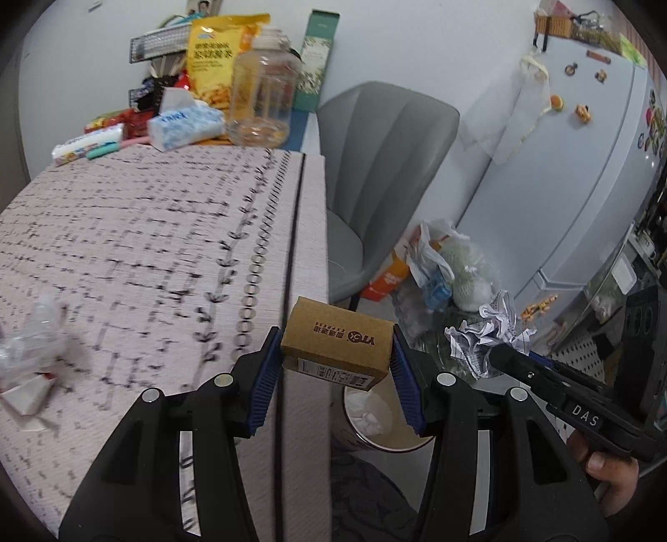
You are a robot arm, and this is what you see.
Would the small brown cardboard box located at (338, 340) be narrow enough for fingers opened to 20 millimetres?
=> No
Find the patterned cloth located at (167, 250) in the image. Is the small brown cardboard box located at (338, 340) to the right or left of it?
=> Right
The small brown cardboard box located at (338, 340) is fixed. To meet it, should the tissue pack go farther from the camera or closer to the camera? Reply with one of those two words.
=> Closer
